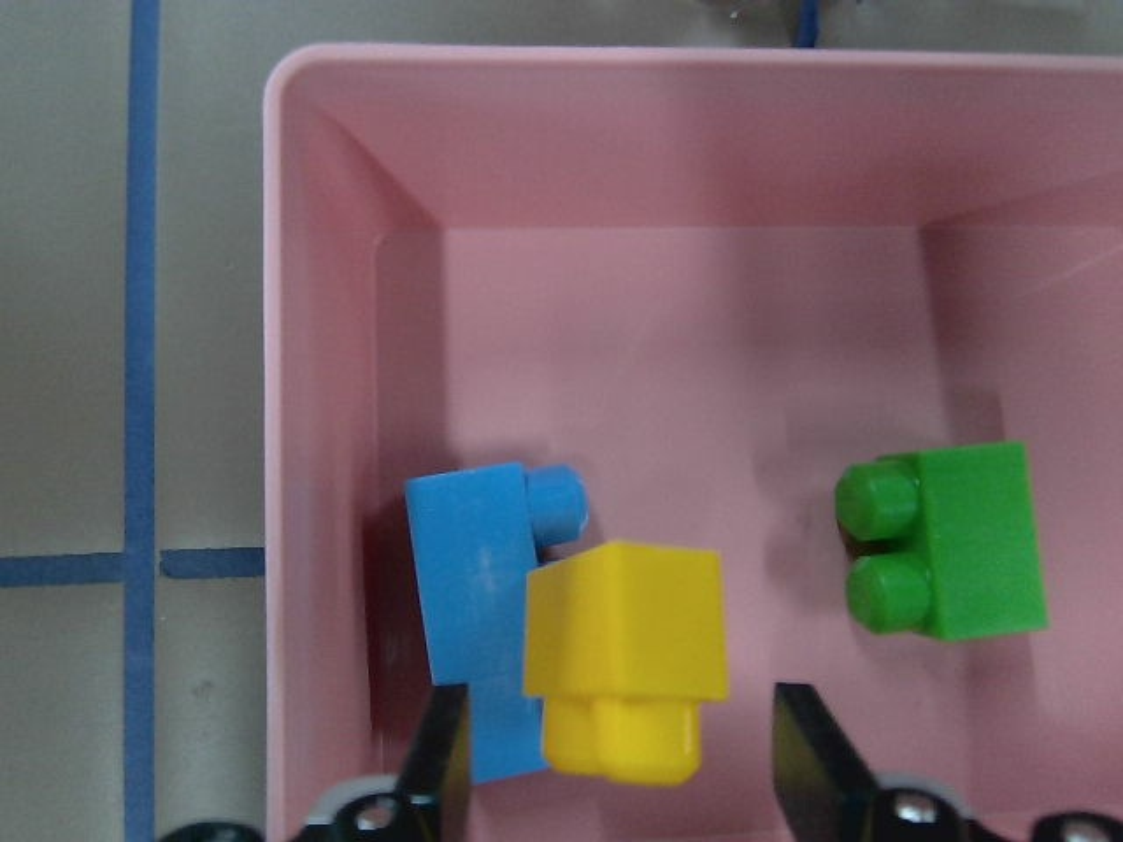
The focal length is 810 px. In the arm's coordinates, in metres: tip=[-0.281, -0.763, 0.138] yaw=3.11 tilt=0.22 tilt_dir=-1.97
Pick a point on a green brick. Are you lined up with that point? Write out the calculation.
Green brick: at (950, 570)
Where the gripper would land: (623, 705)
Offset right in the image ~ 0.124 m
Offset up in the image ~ 0.017 m
Image right, in the arm's axes = (cos(yaw), sin(yaw)) = (cos(3.11), sin(3.11)) = (-1.000, 0.032)
Image up, in the arm's axes = (-sin(yaw), cos(yaw)) = (-0.032, -1.000)
Move = offset right * image right + offset up * image up = 0.124 * (-1.000, 0.032) + 0.017 * (-0.032, -1.000) = (-0.125, -0.013) m
Target = tip + move = (-0.281, -0.763) + (-0.125, -0.013) = (-0.406, -0.776) m
Distance to move = sqrt((-0.125)**2 + (-0.013)**2) = 0.126 m
Lined up (within 0.02 m)? 0.126 >= 0.02, so no
